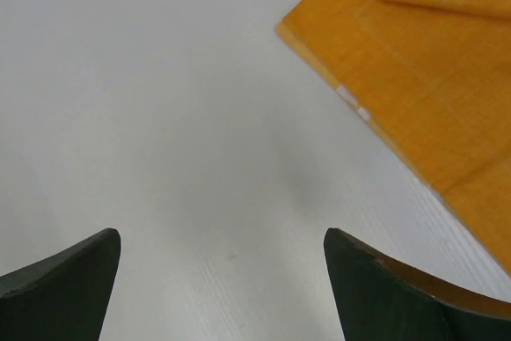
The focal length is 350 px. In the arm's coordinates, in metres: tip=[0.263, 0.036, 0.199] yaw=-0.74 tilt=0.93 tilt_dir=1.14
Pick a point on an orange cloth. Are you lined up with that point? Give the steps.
Orange cloth: pixel (424, 73)
Where the gripper would land if lowered vertically: (299, 208)
Gap right in the image ≈ 0.102 m
Gap up in the image ≈ 0.114 m
Image right, in the arm's axes = (cos(yaw), sin(yaw)) = (cos(-0.74), sin(-0.74)) = (0.738, -0.674)
Image up, in the arm's axes = (-sin(yaw), cos(yaw)) = (0.674, 0.738)
Move = gap right × image right + gap up × image up = 0.102 × (0.738, -0.674) + 0.114 × (0.674, 0.738) = (0.152, 0.015) m
Target = tip + move = (0.263, 0.036) + (0.152, 0.015) = (0.415, 0.051) m
Distance to move = √(0.152² + 0.015²) = 0.153 m
Lined up (within 0.02 m)? 0.153 ≥ 0.02, so no
